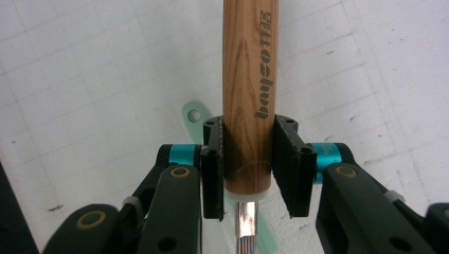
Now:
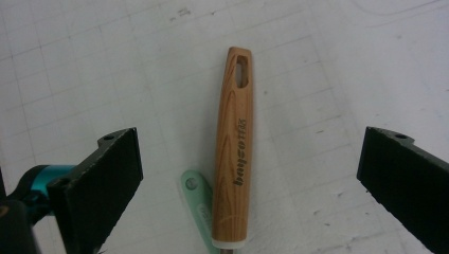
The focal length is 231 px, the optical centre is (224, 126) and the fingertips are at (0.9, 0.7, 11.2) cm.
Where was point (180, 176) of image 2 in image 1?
[181, 110]
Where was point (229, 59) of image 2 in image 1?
out of view
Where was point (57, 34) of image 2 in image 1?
out of view
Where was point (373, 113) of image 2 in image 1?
[388, 28]
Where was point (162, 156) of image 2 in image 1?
[159, 90]
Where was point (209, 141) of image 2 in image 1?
[211, 70]
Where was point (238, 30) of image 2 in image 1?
out of view
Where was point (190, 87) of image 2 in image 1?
[184, 10]
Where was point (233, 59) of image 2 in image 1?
out of view
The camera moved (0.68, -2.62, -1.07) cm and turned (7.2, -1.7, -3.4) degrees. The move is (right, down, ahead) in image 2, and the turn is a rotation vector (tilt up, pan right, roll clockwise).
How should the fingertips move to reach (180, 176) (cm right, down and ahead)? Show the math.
In image 1: (181, 110)
Lens distortion: small
Corrected for the turn = (181, 110) rotated by (-7.2, 1.7, 3.4) degrees = (188, 137)
Parallax in y = 137 − 176 = -39 px
Pixels from centre = 137 − 126 = 11 px
Depth = (focal length × move down − pixels from centre × move ahead) / parallax = (231 × (-2.62) − 11 × (-1.07)) / (-39) = (-605.22 − (-11.77)) / (-39) = -593.45 / (-39) = 15.2 cm
Right of the camera = (x − centre x) × depth / focal length = (180 − 224) × 15.2 / 231 = -2.9 cm
Down from the camera = (y − centre y) × depth / focal length = (176 − 126) × 15.2 / 231 = 3.3 cm
Offset = (right, down, depth) − fingertips = (-2.9, 3.3, 15.2) − (0.9, 0.7, 11.2) = (-3.8, 2.6, 4.0) cm
Between the fingers? no
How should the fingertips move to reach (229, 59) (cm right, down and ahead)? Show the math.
In image 1: out of view, so can't triangulate
Estimated depth ≈ 14.5 cm
Right of the camera = (x − centre x) × depth / focal length = (229 − 224) × 14.5 / 231 = 0.3 cm
Down from the camera = (y − centre y) × depth / focal length = (59 − 126) × 14.5 / 231 = -4.2 cm
Offset = (right, down, depth) − fingertips = (0.3, -4.2, 14.5) − (0.9, 0.7, 11.2) = (-0.6, -4.9, 3.3) cm
Between the fingers? no
